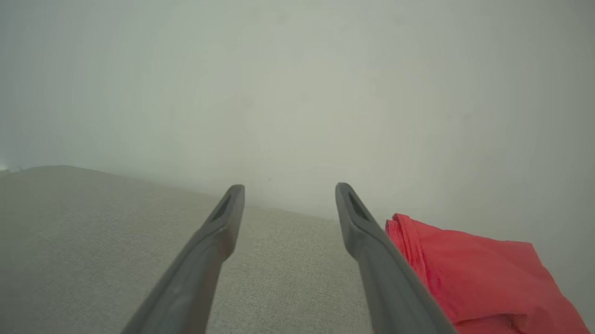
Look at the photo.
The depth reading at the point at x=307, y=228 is 40 centimetres.
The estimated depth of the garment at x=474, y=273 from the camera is 24 centimetres.
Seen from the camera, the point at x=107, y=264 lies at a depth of 27 centimetres.
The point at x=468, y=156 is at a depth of 48 centimetres.
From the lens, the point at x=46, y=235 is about 30 centimetres away.
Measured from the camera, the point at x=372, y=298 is 7 centimetres away.
